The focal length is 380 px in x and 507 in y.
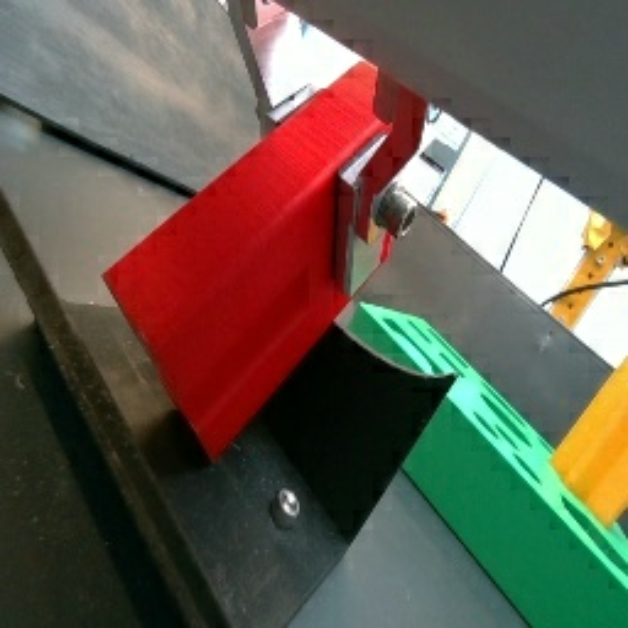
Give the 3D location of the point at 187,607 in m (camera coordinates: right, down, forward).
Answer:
(-0.021, 0.039, 0.067)

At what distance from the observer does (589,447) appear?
11.58 inches

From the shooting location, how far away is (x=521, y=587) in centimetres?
22.4

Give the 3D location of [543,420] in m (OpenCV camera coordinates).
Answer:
(0.306, 0.104, 0.492)

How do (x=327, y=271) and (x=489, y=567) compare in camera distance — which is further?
(x=489, y=567)

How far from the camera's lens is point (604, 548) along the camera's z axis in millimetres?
257

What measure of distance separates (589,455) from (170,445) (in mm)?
313

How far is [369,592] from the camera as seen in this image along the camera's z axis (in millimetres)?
157

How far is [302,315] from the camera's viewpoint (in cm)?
13.5

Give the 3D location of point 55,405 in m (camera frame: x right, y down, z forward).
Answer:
(-0.082, 0.022, 0.123)

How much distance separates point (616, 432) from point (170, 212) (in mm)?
374

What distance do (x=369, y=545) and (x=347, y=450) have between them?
0.046 m

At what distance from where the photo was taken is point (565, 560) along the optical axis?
215 mm

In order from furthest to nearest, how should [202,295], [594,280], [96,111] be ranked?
1. [594,280]
2. [96,111]
3. [202,295]

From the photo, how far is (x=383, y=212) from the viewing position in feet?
0.387

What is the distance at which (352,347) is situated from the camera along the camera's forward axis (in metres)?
0.159

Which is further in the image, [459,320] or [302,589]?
[459,320]

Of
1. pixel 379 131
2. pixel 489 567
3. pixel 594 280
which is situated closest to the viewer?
pixel 379 131

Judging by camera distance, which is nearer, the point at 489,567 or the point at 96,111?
the point at 489,567

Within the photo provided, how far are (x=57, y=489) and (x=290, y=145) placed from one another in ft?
0.331

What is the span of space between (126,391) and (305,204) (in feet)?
0.267

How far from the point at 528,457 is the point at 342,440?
195 mm

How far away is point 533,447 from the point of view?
0.332m
